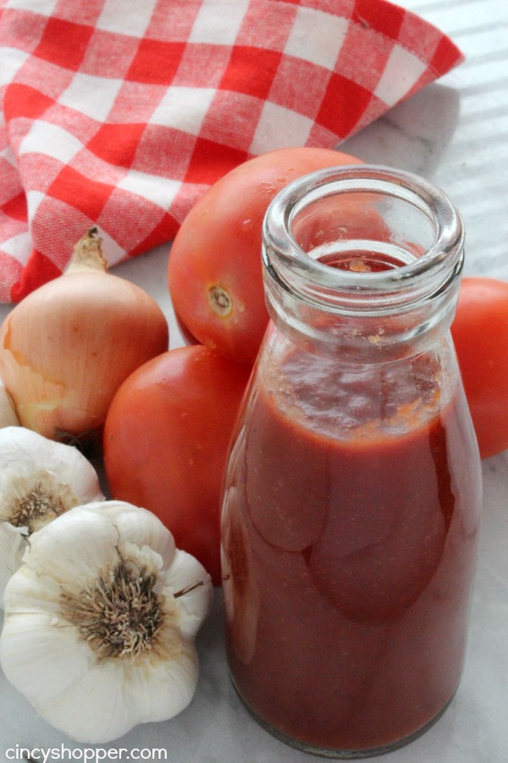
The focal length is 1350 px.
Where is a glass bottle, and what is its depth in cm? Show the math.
Position in the image: (353, 470)
Edges: (340, 754), (366, 169)
Apparent size = √((366 - 340)² + (754 - 169)²) = 586 px
True size ≈ 13.5 cm
Depth = focal length · true size / apparent size = 1350 · 13.5 / 586 = 31.1 cm
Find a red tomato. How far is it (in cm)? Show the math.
Position in the image: (177, 443)
Edges: (177, 350), (214, 584)
Apparent size = √((214 - 177)² + (584 - 350)²) = 237 px
True size ≈ 6.6 cm
Depth = focal length · true size / apparent size = 1350 · 6.6 / 237 = 37.6 cm
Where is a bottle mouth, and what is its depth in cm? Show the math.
Position in the image: (362, 239)
Edges: (264, 236), (462, 242)
Apparent size = √((462 - 264)² + (242 - 236)²) = 198 px
True size ≈ 4.4 cm
Depth = focal length · true size / apparent size = 1350 · 4.4 / 198 = 30.0 cm
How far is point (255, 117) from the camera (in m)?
0.530
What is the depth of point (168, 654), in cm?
35.5
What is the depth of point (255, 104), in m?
0.531
